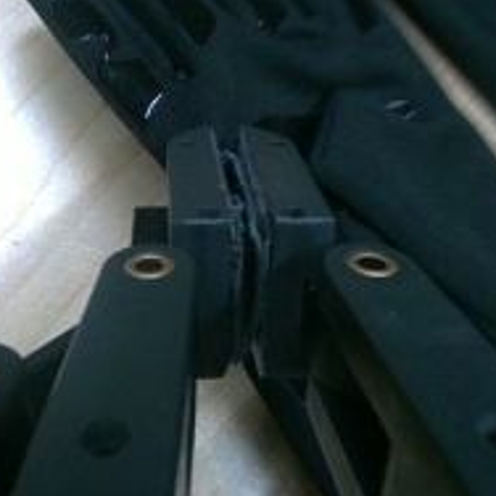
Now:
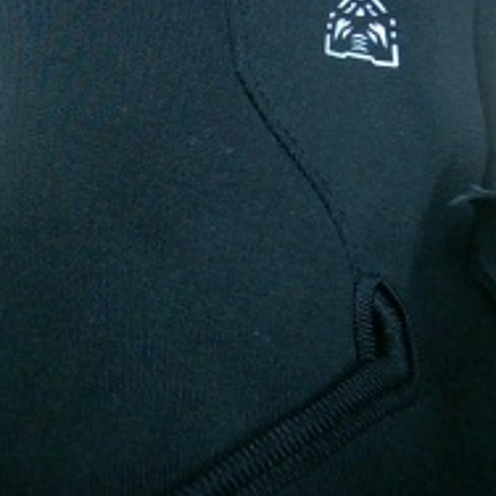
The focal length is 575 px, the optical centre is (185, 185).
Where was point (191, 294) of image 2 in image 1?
[403, 189]
